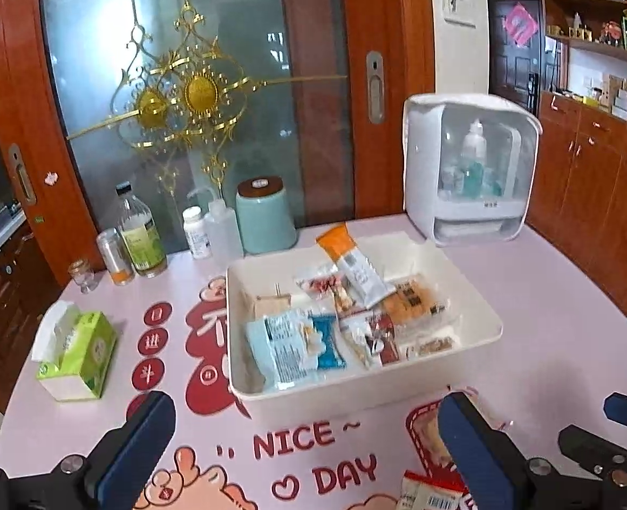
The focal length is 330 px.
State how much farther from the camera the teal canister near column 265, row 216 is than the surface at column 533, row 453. 33.2 centimetres.
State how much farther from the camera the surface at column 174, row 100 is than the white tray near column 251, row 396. 27.8 centimetres.
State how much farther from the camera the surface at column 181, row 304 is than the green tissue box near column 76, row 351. 17.8 centimetres.
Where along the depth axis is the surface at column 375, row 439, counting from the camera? 32.4 centimetres.
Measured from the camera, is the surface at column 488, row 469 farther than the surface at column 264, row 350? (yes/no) No.
